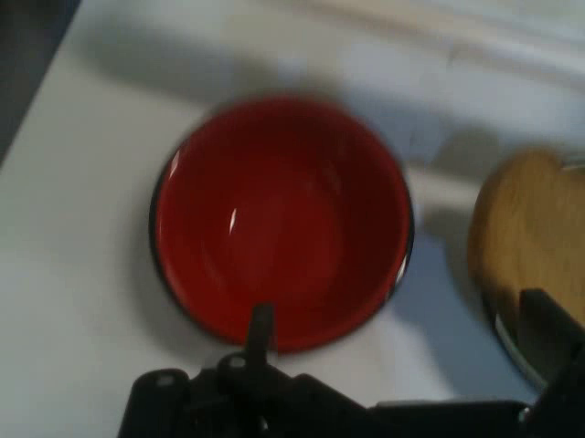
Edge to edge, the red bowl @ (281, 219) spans 6.2 inches.
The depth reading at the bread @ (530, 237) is 12.1 inches.
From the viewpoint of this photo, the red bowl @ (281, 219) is 14.8 inches away.
